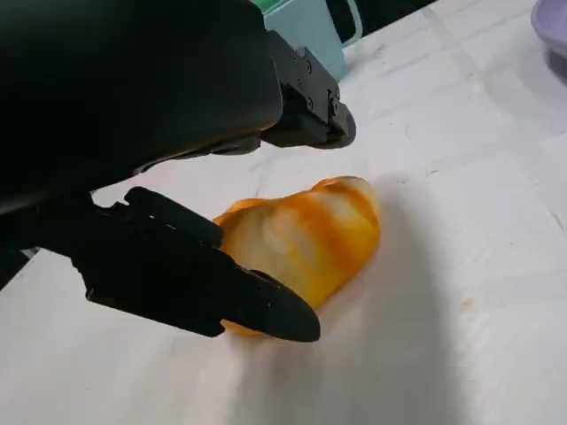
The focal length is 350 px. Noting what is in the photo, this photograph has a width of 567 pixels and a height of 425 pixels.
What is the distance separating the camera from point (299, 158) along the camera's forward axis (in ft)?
0.979

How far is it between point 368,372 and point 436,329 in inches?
1.18

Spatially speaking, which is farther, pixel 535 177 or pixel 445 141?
pixel 445 141

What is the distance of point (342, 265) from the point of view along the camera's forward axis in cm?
15.6

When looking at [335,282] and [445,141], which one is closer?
[335,282]

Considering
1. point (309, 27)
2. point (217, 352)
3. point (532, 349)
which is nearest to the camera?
point (532, 349)

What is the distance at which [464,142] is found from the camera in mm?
205

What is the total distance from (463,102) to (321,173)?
0.109 metres

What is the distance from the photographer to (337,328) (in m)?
0.153

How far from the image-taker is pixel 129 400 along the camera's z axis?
7.20 inches

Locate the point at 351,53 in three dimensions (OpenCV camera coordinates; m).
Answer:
(0.082, -0.209, 0.451)

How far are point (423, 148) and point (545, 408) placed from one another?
15.7 centimetres

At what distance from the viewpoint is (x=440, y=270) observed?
0.148 m

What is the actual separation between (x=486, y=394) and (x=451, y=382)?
0.035 ft

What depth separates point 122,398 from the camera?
18.7 cm

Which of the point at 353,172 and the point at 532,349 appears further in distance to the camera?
the point at 353,172

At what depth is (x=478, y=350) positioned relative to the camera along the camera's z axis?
0.386 ft

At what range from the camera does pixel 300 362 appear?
149 mm

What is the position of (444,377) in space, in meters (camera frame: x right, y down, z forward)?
(0.053, 0.056, 0.117)

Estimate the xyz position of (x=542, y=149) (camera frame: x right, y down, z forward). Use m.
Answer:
(0.126, -0.032, 0.170)

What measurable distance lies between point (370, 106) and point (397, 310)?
0.691ft

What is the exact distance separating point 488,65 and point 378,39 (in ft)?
0.702

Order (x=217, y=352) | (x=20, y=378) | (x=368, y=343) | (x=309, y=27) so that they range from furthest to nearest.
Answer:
(x=309, y=27), (x=20, y=378), (x=217, y=352), (x=368, y=343)
